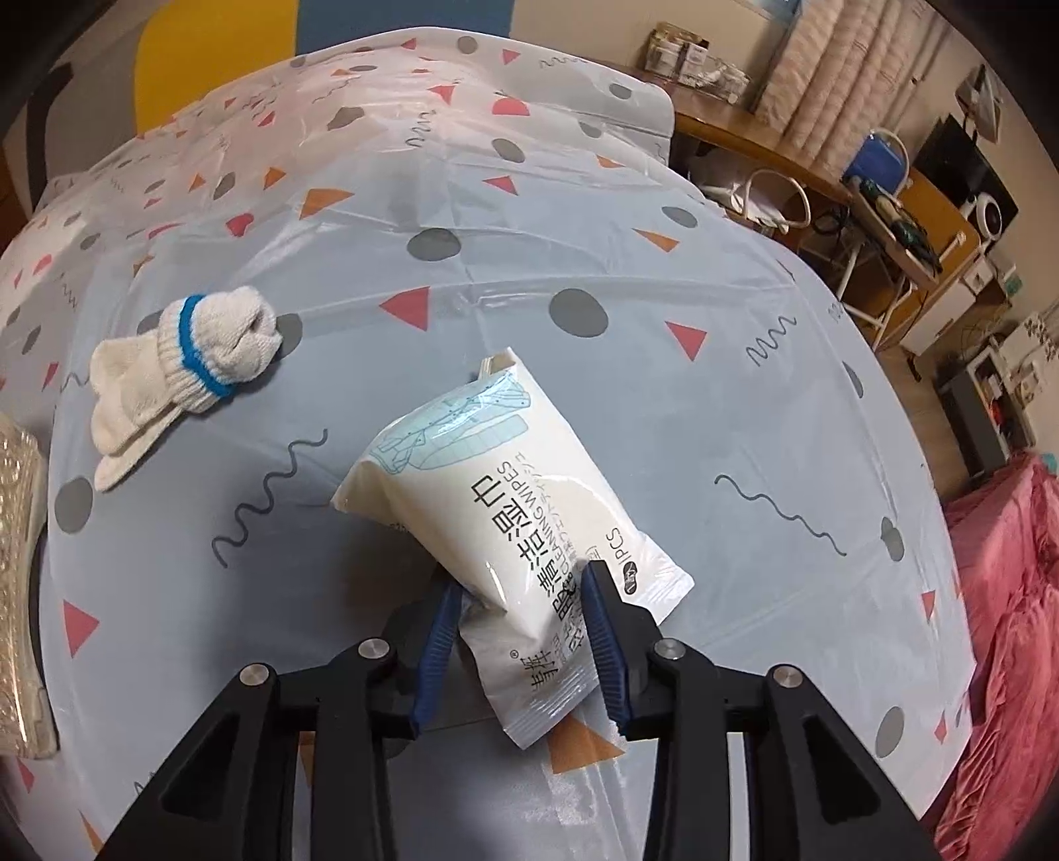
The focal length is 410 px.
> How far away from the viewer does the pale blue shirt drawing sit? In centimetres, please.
11.6
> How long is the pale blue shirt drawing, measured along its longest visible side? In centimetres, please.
5.0
